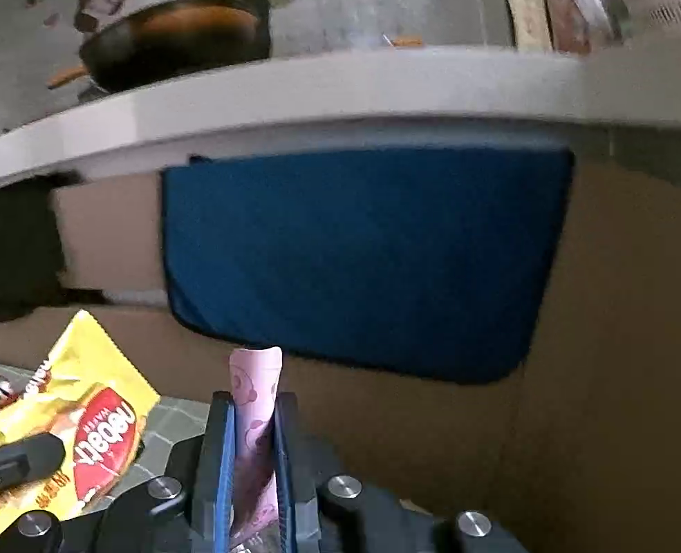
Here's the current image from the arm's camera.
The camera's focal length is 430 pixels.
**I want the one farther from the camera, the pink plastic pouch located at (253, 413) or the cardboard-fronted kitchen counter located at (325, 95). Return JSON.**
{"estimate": "cardboard-fronted kitchen counter"}

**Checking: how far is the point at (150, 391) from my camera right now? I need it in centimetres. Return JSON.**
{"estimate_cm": 19.3}

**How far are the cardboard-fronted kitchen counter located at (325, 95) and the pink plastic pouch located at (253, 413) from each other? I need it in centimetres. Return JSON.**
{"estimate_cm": 27.4}

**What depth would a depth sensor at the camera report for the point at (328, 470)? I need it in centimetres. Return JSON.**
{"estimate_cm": 8.4}

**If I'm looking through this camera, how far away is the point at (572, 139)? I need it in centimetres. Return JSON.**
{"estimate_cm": 32.0}

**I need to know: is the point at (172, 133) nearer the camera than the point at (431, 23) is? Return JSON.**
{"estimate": true}

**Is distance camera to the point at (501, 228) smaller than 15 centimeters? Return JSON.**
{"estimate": false}

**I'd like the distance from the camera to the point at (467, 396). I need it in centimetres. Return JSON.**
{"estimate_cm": 40.8}

